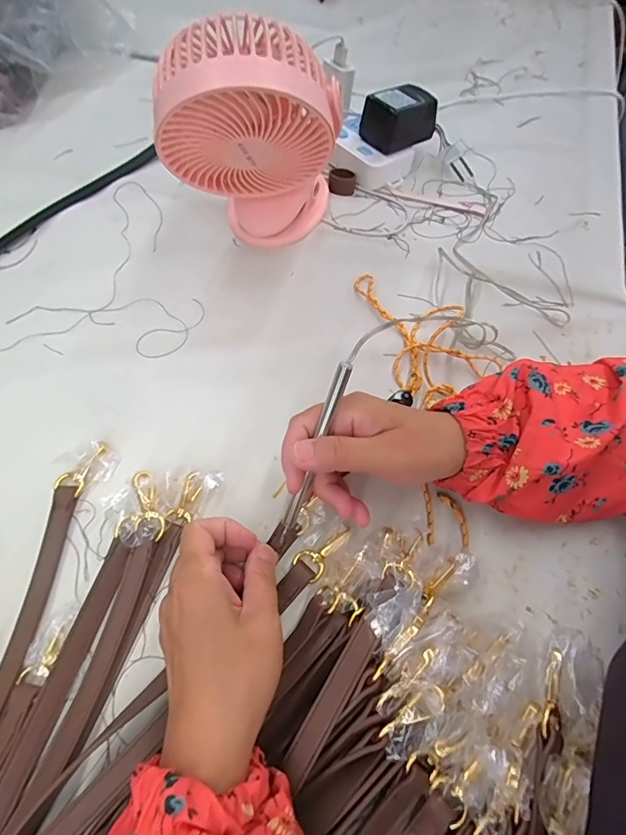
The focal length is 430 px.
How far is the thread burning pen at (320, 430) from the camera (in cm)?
28.4
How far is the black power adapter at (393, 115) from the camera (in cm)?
46.8
